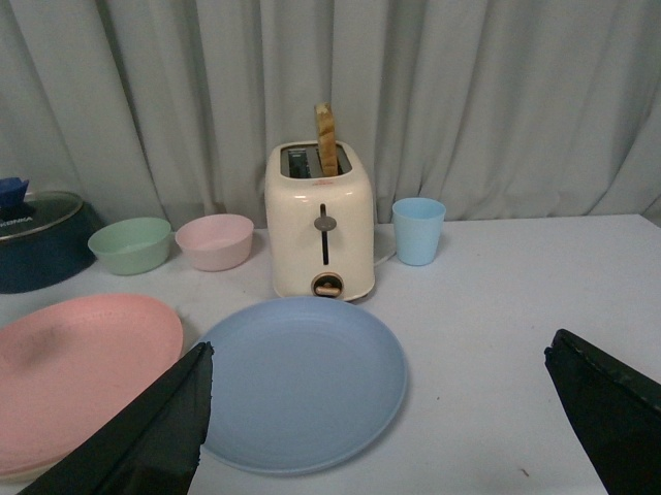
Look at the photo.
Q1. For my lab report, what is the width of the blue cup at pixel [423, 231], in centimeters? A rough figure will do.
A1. 6

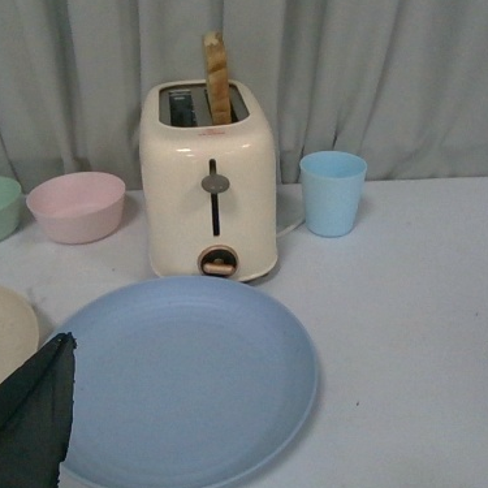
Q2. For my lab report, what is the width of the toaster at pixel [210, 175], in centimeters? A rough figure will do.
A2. 13

